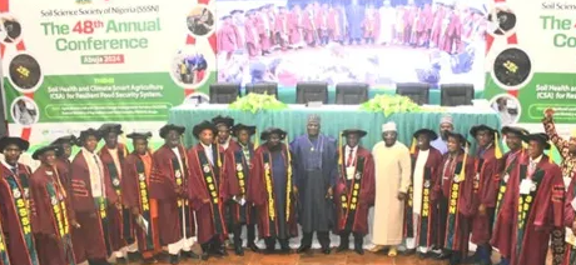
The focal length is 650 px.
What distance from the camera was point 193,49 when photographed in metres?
9.68

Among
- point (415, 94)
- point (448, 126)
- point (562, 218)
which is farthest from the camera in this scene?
point (415, 94)

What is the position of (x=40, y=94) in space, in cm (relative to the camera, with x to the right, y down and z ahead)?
(-381, -59, 1026)

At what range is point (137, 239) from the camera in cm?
673

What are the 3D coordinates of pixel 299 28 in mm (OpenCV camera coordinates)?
(179, -1565, 9763)

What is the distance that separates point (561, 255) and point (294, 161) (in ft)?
9.07

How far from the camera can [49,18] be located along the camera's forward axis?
9966 millimetres

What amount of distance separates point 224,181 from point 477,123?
9.08 ft

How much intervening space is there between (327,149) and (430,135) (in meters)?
1.08

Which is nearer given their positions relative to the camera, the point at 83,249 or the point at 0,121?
the point at 83,249

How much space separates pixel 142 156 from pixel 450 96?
4.05 meters

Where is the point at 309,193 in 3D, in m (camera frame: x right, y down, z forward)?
(0.23, 0.64, 6.89)

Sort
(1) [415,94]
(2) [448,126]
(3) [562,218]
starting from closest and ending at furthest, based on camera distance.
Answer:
(3) [562,218], (2) [448,126], (1) [415,94]

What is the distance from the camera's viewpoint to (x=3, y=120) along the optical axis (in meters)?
9.90

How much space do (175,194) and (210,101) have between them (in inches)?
83.4

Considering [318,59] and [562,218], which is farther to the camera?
[318,59]

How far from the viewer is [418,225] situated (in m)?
6.84

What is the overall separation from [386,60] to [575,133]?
4369mm

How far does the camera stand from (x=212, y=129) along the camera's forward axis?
679cm

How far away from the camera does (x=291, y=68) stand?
995 centimetres

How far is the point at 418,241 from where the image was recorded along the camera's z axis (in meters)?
6.86

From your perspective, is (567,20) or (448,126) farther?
(567,20)

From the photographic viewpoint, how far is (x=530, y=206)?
5.68 metres
